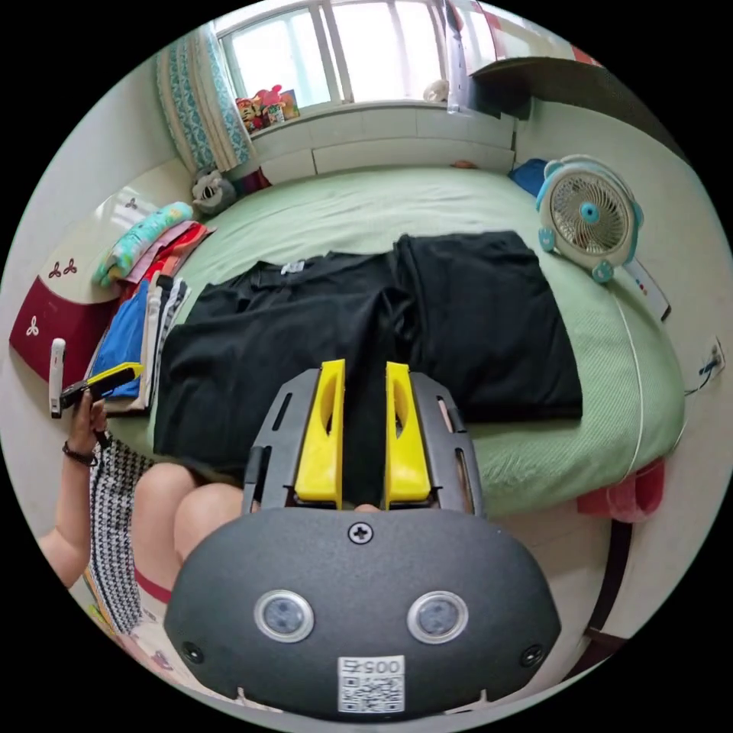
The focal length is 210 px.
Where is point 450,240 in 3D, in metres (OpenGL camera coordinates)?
(0.142, 0.225, -0.315)

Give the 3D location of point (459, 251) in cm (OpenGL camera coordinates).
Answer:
(15.1, 19.8, -30.5)

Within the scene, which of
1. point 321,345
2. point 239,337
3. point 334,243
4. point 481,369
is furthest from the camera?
point 334,243

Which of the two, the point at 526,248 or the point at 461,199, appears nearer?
the point at 526,248

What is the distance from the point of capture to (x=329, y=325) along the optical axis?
0.307 meters

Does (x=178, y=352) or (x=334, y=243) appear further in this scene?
(x=334, y=243)

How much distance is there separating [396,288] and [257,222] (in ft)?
2.635

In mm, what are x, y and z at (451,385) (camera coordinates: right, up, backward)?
(85, -15, -209)

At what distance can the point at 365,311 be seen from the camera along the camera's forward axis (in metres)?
0.283

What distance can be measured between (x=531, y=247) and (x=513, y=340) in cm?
39.0

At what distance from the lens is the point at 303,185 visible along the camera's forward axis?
909 mm

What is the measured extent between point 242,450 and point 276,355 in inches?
5.83

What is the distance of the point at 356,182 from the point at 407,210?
557mm

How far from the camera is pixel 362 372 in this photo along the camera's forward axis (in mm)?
265

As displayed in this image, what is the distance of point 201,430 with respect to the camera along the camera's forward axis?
273 mm

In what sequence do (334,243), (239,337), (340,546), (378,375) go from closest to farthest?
(340,546)
(378,375)
(239,337)
(334,243)

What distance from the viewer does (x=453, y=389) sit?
0.684ft

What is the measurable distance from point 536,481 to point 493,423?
0.349 feet

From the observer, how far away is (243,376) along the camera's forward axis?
0.300 m

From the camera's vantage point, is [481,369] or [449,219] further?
[449,219]

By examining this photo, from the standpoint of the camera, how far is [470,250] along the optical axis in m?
0.308

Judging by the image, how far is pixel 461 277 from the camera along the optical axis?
279mm

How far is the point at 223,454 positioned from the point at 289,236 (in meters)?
0.589
